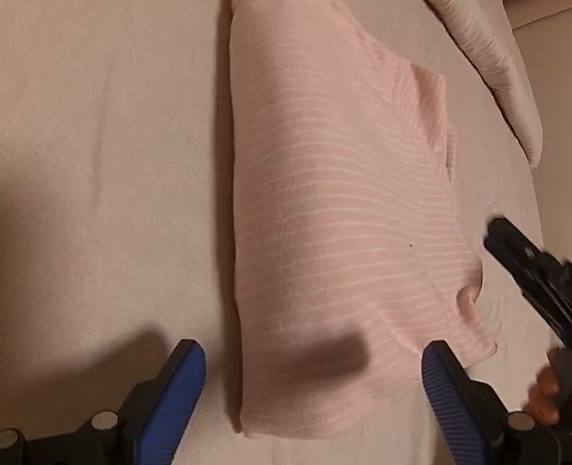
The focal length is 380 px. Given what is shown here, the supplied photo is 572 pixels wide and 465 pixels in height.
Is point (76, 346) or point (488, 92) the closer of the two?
point (76, 346)

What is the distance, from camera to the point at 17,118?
0.10 m

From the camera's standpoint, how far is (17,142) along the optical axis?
9.8 centimetres

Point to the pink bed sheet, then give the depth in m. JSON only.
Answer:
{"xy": [13, 126], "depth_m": 0.097}

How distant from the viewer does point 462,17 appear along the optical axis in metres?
0.47

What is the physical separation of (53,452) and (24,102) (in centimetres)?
10.8

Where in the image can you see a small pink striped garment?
(342, 218)

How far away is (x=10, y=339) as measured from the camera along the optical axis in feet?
0.29

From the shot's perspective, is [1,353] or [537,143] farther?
[537,143]

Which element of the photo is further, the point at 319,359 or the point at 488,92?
the point at 488,92

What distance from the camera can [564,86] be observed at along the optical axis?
1.01 metres

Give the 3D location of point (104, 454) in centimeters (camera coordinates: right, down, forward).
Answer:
(-4.0, 4.6, 6.2)

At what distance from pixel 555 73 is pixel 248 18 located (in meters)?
1.43

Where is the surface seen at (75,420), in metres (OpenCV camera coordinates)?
(-0.068, 0.058, 0.093)

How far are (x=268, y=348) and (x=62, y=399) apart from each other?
0.251ft

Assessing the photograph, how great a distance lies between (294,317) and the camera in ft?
0.43

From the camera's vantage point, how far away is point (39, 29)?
105mm

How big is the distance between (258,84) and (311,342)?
0.11 m

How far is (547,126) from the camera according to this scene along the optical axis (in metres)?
1.06
